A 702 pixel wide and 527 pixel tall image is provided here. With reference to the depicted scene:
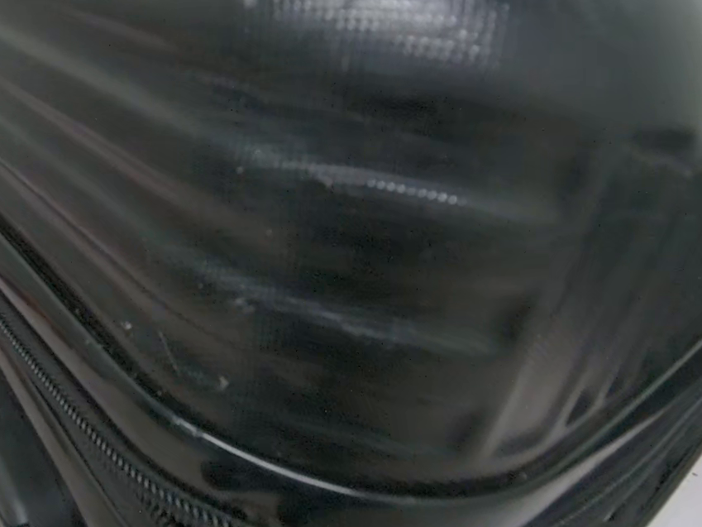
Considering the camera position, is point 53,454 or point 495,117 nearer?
point 495,117

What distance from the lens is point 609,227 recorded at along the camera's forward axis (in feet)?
0.292

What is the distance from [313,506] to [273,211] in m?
0.049

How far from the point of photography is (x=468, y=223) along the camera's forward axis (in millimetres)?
78

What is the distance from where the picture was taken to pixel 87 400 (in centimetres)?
10.1

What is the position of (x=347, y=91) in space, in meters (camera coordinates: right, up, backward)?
(-0.001, 0.019, -0.072)

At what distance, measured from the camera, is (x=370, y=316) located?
8.1cm

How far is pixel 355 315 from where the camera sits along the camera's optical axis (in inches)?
3.16

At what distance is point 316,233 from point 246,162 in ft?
0.041

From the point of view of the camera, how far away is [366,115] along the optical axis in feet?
0.240

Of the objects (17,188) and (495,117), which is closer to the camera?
(495,117)

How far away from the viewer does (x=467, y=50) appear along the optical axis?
0.240 ft

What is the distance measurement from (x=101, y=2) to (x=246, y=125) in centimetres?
3.7

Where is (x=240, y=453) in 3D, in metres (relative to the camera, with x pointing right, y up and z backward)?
(-0.018, -0.030, -0.091)

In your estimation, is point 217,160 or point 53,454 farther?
point 53,454

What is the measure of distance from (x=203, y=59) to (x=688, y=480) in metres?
0.414

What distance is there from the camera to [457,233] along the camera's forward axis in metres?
0.077

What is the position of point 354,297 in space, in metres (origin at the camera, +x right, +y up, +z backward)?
(0.000, -0.004, -0.079)

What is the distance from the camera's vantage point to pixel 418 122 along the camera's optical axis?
7.4 centimetres

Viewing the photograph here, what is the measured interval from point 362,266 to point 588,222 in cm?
2.9

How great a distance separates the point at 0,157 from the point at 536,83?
11.1 centimetres
